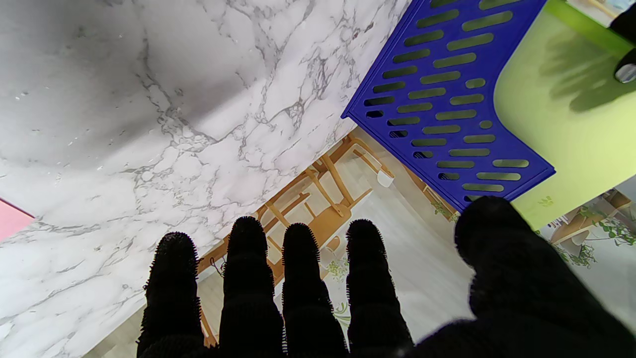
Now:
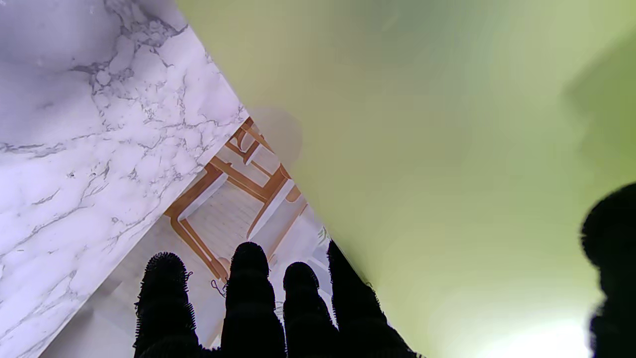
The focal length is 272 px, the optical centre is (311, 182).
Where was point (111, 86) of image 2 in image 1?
[152, 181]
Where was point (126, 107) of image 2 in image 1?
[160, 195]
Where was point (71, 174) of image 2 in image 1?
[98, 248]
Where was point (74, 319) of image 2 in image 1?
out of view
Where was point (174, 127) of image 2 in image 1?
[199, 208]
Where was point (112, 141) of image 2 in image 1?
[141, 222]
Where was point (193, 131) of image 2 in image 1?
[216, 211]
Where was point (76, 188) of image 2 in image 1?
[99, 259]
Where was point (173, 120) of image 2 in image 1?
[199, 203]
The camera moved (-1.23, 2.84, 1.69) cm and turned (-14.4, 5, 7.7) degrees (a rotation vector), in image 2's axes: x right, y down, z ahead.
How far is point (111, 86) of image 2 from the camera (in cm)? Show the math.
Same point in image 1: (152, 181)
Lens distortion: small
Without the rotation = (152, 181) rotated by (14.4, -5, -7.7) degrees = (111, 134)
Shift in y = 134 - 86 = 48 px
Pixels from centre = 134 - 182 = -48 px
Depth = (focal length * move down - pixels from centre * move ahead) / shift = (272 * 2.84 - (-48) * 1.69) / 48 = (772.48 - (-81.12)) / 48 = 853.6 / 48 = 17.8 cm
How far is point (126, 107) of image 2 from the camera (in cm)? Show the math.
Same point in image 1: (160, 195)
Lens distortion: small
Without the rotation = (160, 195) rotated by (14.4, -5, -7.7) degrees = (124, 148)
Shift in y = 148 - 107 = 41 px
Pixels from centre = 148 - 182 = -34 px
Depth = (focal length * move down - pixels from centre * move ahead) / shift = (272 * 2.84 - (-34) * 1.69) / 41 = (772.48 - (-57.46)) / 41 = 829.94 / 41 = 20.2 cm
